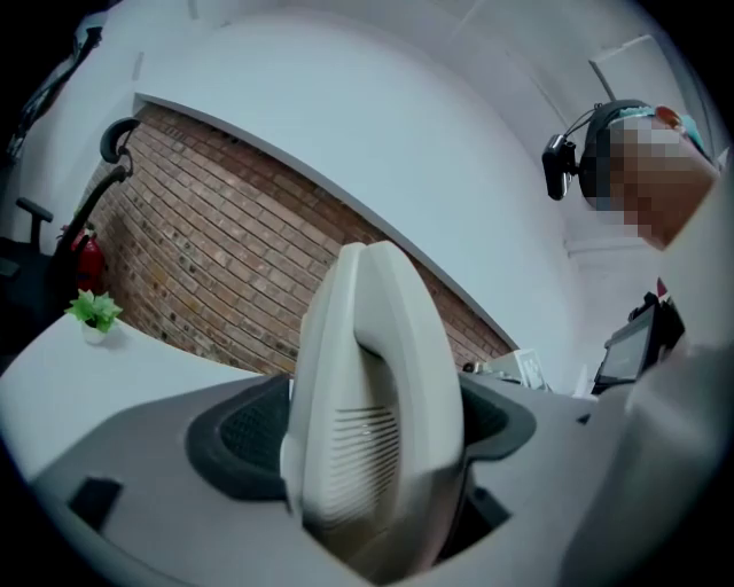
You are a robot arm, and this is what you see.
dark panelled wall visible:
No.
brick wall position in the image:
(x=218, y=275)
sensor-to-pixel (x=326, y=172) distance:
54.1 cm.
